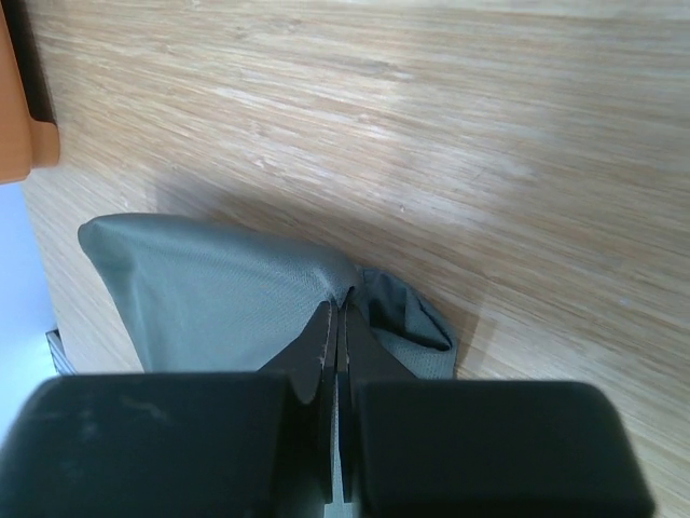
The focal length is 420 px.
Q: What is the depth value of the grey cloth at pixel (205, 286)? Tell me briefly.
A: About 22.5 centimetres.
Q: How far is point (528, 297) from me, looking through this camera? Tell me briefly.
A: Depth: 13.6 centimetres.
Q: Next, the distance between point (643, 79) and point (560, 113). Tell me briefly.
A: That's roughly 1.9 centimetres.
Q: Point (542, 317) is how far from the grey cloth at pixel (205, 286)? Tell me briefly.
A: 16.5 centimetres or so.
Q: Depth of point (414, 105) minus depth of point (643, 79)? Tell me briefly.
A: Point (414, 105) sits 4.2 centimetres further back.
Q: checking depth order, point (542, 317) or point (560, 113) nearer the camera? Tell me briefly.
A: Point (560, 113) sits closer.
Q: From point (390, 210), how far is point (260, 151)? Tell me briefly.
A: roughly 8.0 centimetres
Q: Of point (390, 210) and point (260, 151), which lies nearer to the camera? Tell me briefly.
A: Pretty sure it's point (390, 210).
